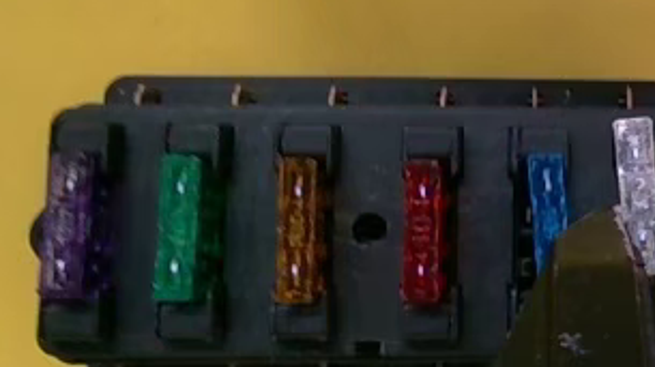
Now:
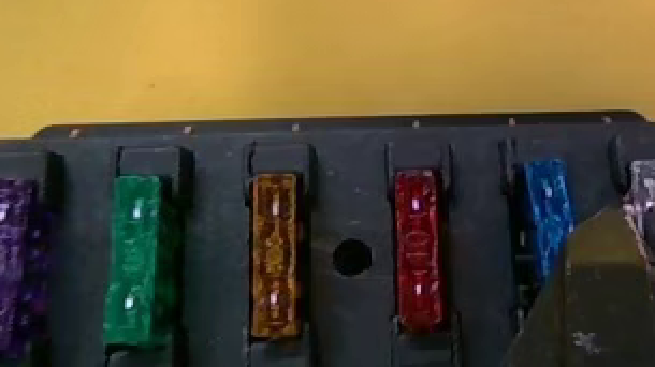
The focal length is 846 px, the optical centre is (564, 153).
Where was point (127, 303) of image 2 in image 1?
[173, 267]
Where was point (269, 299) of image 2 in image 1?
[291, 270]
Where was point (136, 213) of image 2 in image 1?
[180, 188]
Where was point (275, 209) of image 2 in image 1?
[298, 190]
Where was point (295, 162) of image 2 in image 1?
[319, 143]
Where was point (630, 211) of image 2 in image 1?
on the gripper
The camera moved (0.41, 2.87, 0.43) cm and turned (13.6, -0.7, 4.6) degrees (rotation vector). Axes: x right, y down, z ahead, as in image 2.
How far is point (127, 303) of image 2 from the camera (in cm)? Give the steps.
Match in image 1: (173, 267)
Lens distortion: small
Without the rotation = (173, 267) rotated by (-13.6, 0.7, -4.6) degrees = (179, 515)
Parallax in y = 515 − 303 = 212 px
Pixels from centre = 515 − 153 = 362 px
Depth = (focal length × move down − pixels from centre × move ahead) ÷ parallax = (846 × 2.87 − 362 × 0.43) ÷ 212 = (2428.02 − 155.66) ÷ 212 = 2272.36 ÷ 212 = 10.7 cm
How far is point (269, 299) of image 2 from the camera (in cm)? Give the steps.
Match in image 1: (291, 270)
Lens distortion: small
Without the rotation = (291, 270) rotated by (-13.6, 0.7, -4.6) degrees = (304, 508)
Parallax in y = 508 − 299 = 209 px
Pixels from centre = 508 − 153 = 355 px
Depth = (focal length × move down − pixels from centre × move ahead) ÷ parallax = (846 × 2.87 − 355 × 0.43) ÷ 209 = (2428.02 − 152.65) ÷ 209 = 2275.37 ÷ 209 = 10.9 cm
